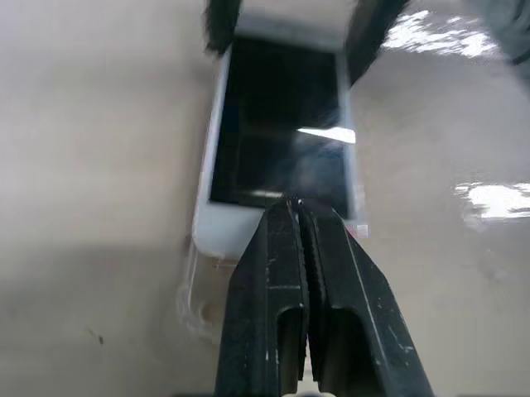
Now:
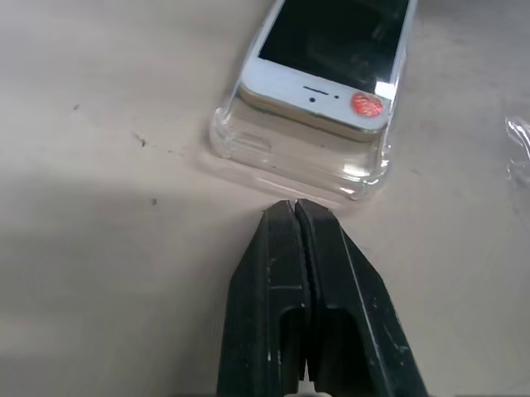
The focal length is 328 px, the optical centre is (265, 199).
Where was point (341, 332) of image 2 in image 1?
on the gripper
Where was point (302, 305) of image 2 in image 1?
on the gripper
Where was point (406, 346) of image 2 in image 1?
on the gripper
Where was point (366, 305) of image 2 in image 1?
on the gripper
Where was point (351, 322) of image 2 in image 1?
on the gripper
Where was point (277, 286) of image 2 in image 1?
on the gripper
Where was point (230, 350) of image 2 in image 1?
on the gripper
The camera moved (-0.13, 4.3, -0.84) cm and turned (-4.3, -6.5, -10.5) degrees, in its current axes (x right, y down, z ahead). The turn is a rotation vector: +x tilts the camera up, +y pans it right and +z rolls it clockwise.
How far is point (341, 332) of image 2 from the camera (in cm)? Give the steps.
Same point in image 1: it moves with the camera, so can't triangulate
Depth ~ 5.8 cm
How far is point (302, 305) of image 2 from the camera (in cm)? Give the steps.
Same point in image 1: it moves with the camera, so can't triangulate
Depth ~ 5.9 cm
